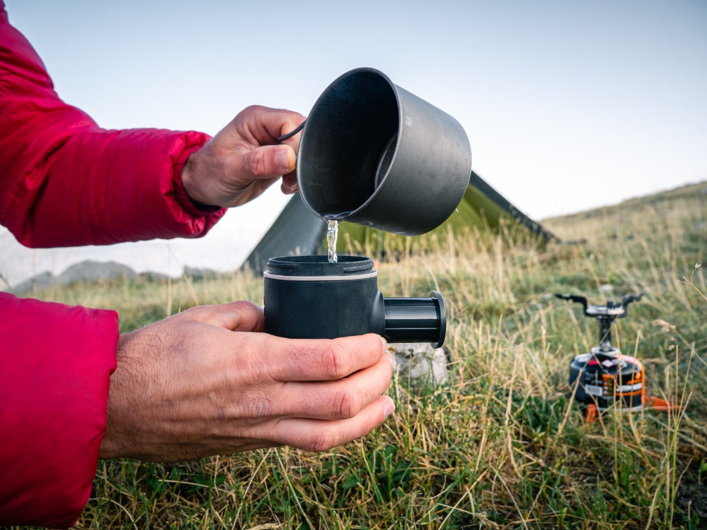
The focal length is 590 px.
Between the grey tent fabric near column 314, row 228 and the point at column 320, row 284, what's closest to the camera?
the point at column 320, row 284
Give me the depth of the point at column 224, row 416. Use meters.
around 0.883 meters
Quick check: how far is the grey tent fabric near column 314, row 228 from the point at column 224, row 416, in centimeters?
around 334.1 centimeters
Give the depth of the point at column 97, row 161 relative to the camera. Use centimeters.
around 145.1 centimeters
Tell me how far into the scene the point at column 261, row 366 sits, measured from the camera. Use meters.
around 0.872 meters
